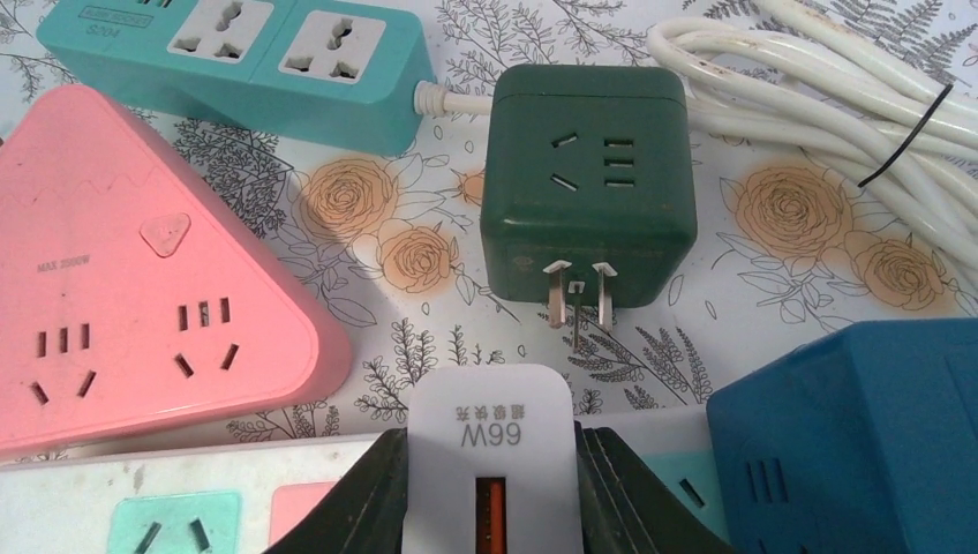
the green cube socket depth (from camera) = 12.6 cm
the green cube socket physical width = 5.4 cm
